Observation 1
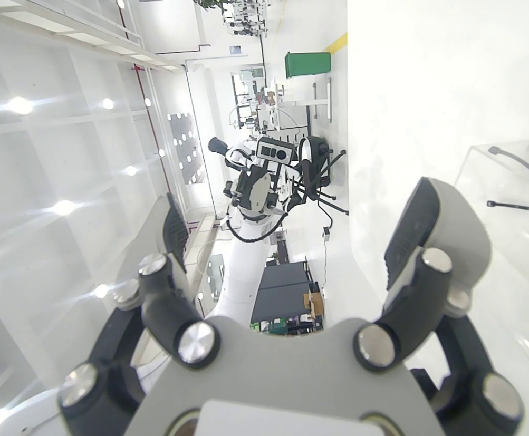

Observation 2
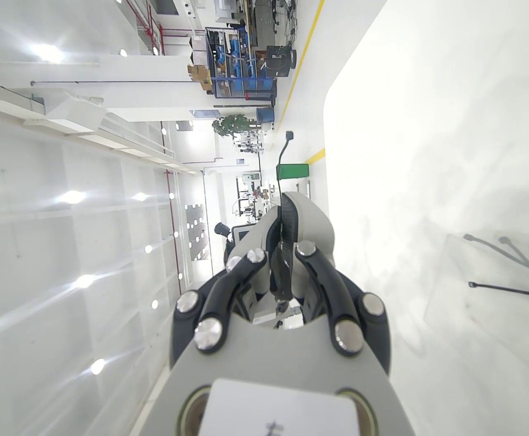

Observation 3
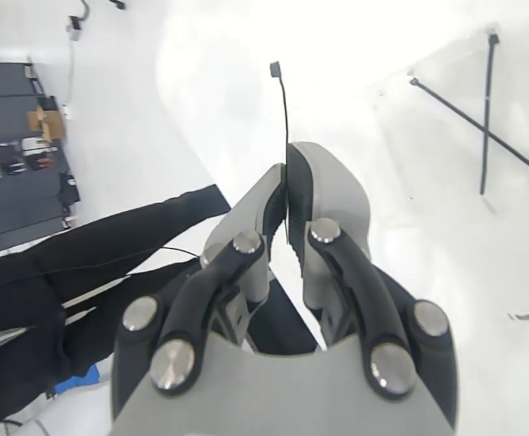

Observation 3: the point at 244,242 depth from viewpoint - 0.09m.
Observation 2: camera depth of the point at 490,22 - 0.13m.
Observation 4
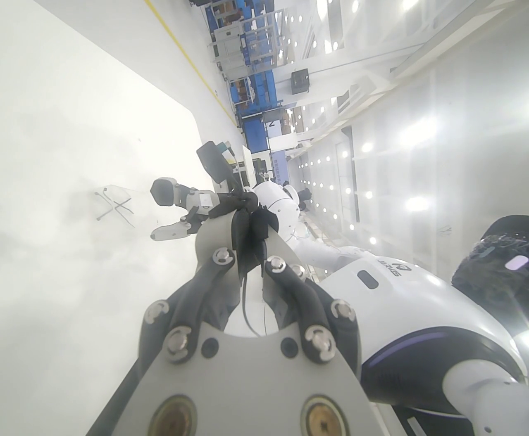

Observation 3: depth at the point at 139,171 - 2.53m.
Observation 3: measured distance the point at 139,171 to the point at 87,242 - 1.87m.
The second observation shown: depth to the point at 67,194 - 3.93m.
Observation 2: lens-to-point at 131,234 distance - 5.25m.
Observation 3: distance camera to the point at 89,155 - 3.44m.
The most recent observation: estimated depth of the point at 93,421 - 0.25m.
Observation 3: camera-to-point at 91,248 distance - 0.83m.
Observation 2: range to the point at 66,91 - 3.84m.
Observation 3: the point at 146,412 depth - 0.06m.
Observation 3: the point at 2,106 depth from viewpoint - 3.62m.
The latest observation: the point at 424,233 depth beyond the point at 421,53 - 0.85m.
